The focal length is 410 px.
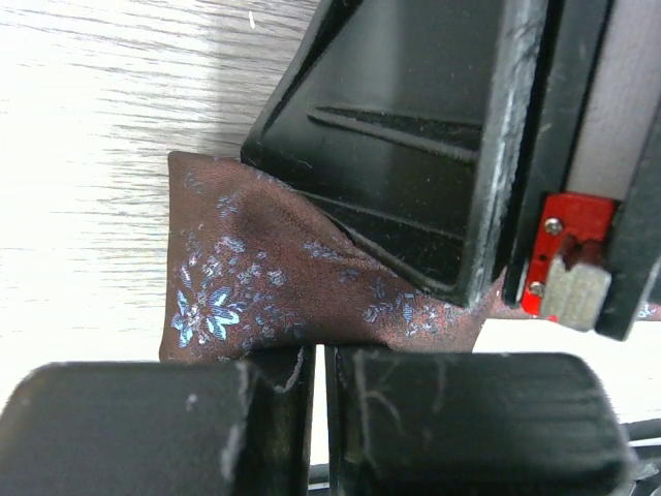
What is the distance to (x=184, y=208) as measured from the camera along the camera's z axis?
0.095m

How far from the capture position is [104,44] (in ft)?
0.355

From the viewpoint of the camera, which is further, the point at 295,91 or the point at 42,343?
the point at 42,343

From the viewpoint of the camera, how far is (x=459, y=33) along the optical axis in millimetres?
66

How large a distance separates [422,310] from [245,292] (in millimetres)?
41

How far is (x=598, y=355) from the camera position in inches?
8.37

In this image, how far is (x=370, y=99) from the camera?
0.082 meters

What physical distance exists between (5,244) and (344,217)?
103 mm

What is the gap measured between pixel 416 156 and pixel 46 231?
4.37 inches

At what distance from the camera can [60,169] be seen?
11.6cm

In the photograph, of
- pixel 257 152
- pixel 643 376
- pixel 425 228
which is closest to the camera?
pixel 425 228

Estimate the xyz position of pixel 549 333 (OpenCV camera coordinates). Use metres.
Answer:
(0.106, 0.040, 0.196)

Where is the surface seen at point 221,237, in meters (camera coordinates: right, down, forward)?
(-0.024, -0.003, 0.090)

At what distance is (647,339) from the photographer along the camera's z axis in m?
0.219

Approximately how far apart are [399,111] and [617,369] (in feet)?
0.731

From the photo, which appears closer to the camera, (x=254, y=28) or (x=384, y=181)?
(x=384, y=181)

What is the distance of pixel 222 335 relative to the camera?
88 mm

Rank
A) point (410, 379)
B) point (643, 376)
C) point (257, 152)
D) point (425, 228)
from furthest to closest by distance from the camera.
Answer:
point (643, 376), point (257, 152), point (425, 228), point (410, 379)

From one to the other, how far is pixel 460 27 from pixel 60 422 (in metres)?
0.074

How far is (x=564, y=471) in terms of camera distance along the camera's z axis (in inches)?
1.17

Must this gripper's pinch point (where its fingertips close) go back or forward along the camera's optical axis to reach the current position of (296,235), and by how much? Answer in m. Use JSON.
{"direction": "back", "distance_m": 0.058}

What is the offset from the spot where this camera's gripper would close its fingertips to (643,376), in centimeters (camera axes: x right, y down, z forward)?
(18.3, 5.4, 8.1)

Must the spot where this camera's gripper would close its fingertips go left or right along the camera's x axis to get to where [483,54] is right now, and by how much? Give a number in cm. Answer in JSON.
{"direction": "right", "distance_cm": 2.8}

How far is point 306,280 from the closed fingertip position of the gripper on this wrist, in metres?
0.060

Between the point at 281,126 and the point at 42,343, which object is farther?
the point at 42,343

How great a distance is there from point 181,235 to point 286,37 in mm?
68

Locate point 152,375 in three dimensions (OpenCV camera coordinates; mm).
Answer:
(-15, 11, 34)
